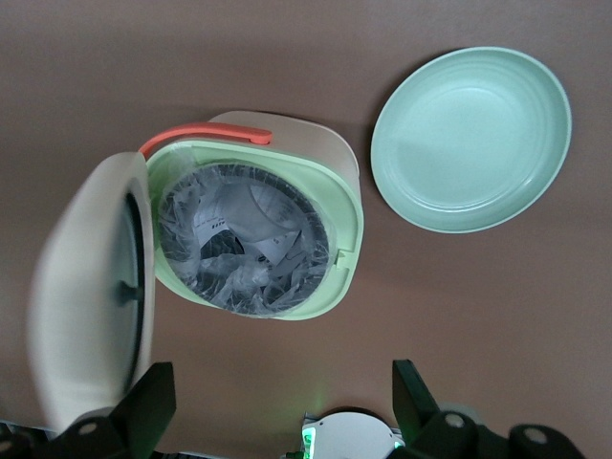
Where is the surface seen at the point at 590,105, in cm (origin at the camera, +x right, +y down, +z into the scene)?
(28.8, -12.8, 37.5)

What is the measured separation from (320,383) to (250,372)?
0.124 meters

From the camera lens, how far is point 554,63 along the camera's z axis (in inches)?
14.21

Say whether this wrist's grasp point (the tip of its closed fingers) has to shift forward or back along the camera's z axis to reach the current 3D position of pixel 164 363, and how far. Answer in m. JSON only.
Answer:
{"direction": "back", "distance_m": 0.021}

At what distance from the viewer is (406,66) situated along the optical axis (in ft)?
1.237

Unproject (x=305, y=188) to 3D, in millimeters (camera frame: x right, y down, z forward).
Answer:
(-4, -31, 275)

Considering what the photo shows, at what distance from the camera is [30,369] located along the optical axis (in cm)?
71.2

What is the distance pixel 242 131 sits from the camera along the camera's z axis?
28.3cm

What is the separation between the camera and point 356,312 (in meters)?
0.545

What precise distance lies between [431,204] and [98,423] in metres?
0.405

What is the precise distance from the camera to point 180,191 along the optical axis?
0.279m

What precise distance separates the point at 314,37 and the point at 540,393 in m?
0.620

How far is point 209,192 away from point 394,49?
24.0 centimetres

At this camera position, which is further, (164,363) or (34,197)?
(34,197)

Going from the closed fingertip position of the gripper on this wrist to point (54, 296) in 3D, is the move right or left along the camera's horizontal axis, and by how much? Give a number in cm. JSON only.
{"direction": "left", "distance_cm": 11.8}

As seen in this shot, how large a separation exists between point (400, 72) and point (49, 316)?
0.363m

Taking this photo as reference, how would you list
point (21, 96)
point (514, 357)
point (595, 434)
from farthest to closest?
point (595, 434)
point (514, 357)
point (21, 96)

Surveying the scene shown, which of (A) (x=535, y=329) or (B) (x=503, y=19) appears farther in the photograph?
(A) (x=535, y=329)

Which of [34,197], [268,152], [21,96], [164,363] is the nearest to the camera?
[164,363]

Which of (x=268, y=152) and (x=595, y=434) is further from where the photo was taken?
(x=595, y=434)

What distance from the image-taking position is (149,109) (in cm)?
43.2

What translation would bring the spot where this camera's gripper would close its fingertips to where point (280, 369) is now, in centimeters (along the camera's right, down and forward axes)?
(-4.1, 18.5, 47.2)

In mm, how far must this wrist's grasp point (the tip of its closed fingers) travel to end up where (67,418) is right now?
134

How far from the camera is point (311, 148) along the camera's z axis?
0.303 metres

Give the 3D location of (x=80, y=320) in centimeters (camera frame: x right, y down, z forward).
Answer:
(-11.8, 4.7, 18.8)

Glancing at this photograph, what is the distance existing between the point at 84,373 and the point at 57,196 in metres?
0.411

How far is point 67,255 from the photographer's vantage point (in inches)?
7.36
